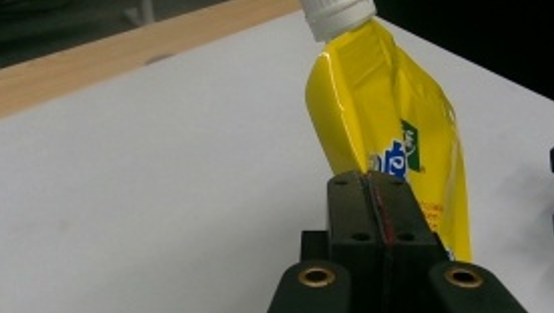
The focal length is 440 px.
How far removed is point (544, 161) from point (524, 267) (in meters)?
0.13

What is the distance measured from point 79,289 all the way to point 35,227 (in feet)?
0.18

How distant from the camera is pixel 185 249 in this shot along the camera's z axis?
0.27 m

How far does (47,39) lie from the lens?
1638mm

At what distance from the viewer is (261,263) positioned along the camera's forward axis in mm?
266

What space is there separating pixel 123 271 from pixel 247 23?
35.0 cm

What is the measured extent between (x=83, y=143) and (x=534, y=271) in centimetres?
33.0

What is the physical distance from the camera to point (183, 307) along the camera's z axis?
24.2 centimetres

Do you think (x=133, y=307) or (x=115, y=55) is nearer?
(x=133, y=307)

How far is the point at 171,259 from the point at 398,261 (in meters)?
0.21

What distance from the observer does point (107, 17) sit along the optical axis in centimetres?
178.9

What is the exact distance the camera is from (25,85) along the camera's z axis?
15.93 inches

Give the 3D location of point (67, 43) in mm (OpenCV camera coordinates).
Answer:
(-728, -394, 1629)

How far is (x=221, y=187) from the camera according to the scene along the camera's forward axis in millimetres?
310

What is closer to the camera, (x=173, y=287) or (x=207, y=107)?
(x=173, y=287)

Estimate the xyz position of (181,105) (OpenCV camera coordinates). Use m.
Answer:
(-0.078, -0.042, 0.374)

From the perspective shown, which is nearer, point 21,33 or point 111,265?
point 111,265

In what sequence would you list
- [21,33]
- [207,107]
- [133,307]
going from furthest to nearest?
[21,33], [207,107], [133,307]

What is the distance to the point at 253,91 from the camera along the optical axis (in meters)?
0.40

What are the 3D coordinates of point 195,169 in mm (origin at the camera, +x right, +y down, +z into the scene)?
(-57, 10, 321)

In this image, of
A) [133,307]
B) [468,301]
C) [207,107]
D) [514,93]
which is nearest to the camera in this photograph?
[468,301]

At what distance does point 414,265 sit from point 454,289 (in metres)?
0.01

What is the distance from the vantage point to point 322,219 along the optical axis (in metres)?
0.29
